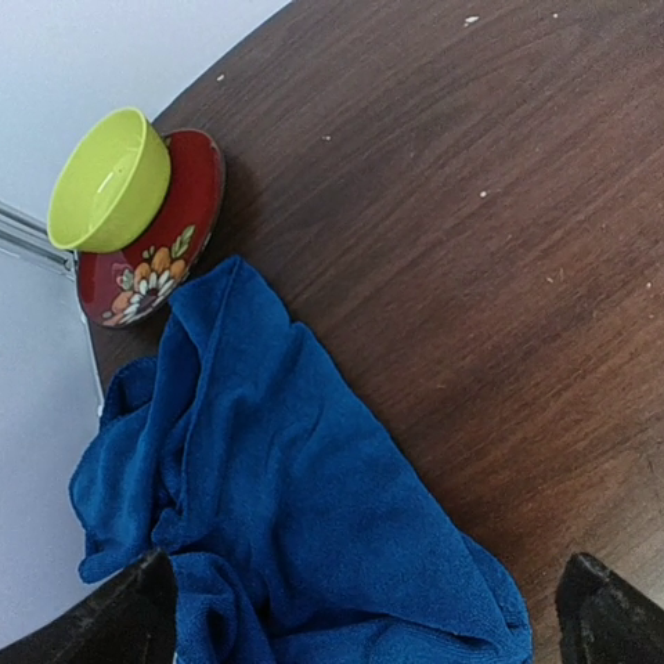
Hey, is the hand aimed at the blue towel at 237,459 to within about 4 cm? No
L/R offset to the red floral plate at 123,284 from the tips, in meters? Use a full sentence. The left-right offset of the red floral plate at 123,284 with respect to the end effector is 0.176 m to the left.
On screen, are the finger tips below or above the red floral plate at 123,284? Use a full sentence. In the picture, the finger tips are below the red floral plate at 123,284.
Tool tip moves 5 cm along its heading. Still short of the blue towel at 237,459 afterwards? Yes
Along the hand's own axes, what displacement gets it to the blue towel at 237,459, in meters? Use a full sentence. The gripper should go 0.061 m to the left, 0.048 m down and 0.105 m forward.
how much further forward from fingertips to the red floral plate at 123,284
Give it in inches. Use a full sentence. Looking down the gripper's axis, the fingertips are behind the red floral plate at 123,284 by 9.1 in.
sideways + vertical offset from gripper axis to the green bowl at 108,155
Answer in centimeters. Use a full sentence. The gripper should go 20.2 cm to the left and 9.6 cm up.
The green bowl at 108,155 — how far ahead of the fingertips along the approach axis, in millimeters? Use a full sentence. Ignoring sideways offset, the green bowl at 108,155 is ahead of the fingertips along the tool axis by 276 mm.
